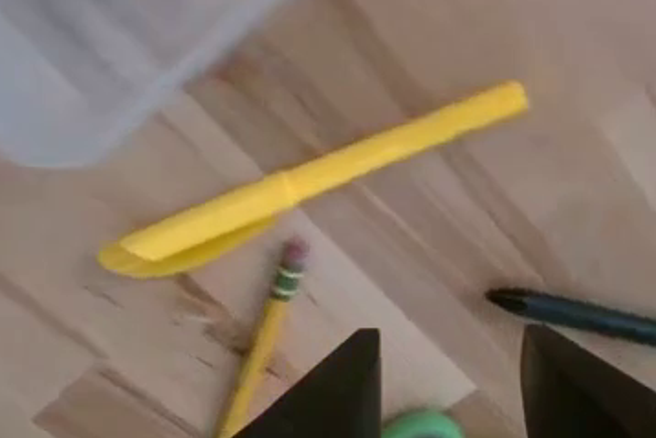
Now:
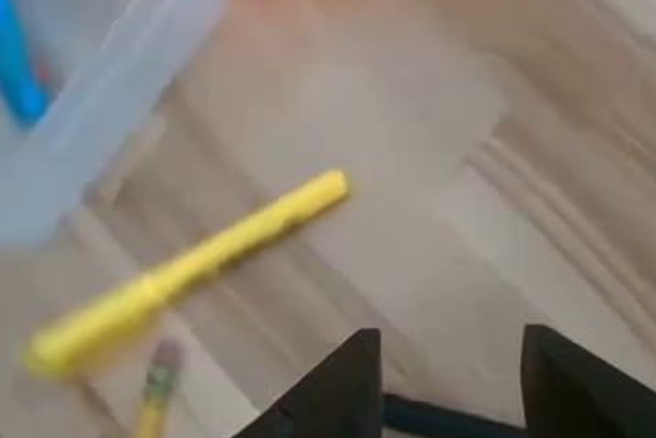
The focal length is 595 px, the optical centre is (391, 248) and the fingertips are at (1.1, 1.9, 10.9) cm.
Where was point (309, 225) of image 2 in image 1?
[468, 131]
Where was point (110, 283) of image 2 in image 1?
[220, 182]
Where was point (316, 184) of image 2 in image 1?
[487, 97]
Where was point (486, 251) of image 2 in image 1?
[639, 172]
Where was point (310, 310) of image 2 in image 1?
[456, 213]
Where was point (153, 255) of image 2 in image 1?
[270, 147]
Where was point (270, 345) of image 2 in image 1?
[411, 244]
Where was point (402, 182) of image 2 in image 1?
[575, 98]
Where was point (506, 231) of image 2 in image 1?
out of view
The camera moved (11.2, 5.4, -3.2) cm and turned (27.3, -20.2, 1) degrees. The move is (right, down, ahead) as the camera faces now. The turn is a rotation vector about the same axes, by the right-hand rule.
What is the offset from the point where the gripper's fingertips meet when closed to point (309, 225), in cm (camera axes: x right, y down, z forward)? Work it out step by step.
In image 1: (468, 131)
Lens distortion: small
Without the rotation = (468, 131) rotated by (-27.3, 20.2, -1) degrees = (711, 424)
Shift in x = 711 - 309 = 402 px
Pixels from centre = 711 - 391 = 320 px
Depth = (focal length × move right - pixels from centre × move ahead) / shift = (595 × 11.2 - 320 × (-3.2)) / 402 = (6664 - (-1024)) / 402 = 7688 / 402 = 19.1 cm
Right of the camera = (x - centre x) × depth / focal length = (309 - 391) × 19.1 / 595 = -2.6 cm
Down from the camera = (y - centre y) × depth / focal length = (225 - 248) × 19.1 / 595 = -0.7 cm
Offset = (right, down, depth) - fingertips = (-2.6, -0.7, 19.1) - (1.1, 1.9, 10.9) = (-3.7, -2.6, 8.2) cm
Between the fingers? no
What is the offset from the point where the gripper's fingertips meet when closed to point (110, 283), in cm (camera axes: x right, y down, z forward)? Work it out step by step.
In image 1: (220, 182)
Lens distortion: small
Without the rotation = (220, 182) rotated by (-27.3, 20.2, -1) degrees = (436, 477)
Shift in x = 436 - 110 = 326 px
Pixels from centre = 436 - 391 = 45 px
Depth = (focal length × move right - pixels from centre × move ahead) / shift = (595 × 11.2 - 45 × (-3.2)) / 326 = (6664 - (-144)) / 326 = 6808 / 326 = 20.9 cm
Right of the camera = (x - centre x) × depth / focal length = (110 - 391) × 20.9 / 595 = -9.9 cm
Down from the camera = (y - centre y) × depth / focal length = (283 - 248) × 20.9 / 595 = 1.2 cm
Offset = (right, down, depth) - fingertips = (-9.9, 1.2, 20.9) - (1.1, 1.9, 10.9) = (-11.0, -0.7, 10.0) cm
Between the fingers? no
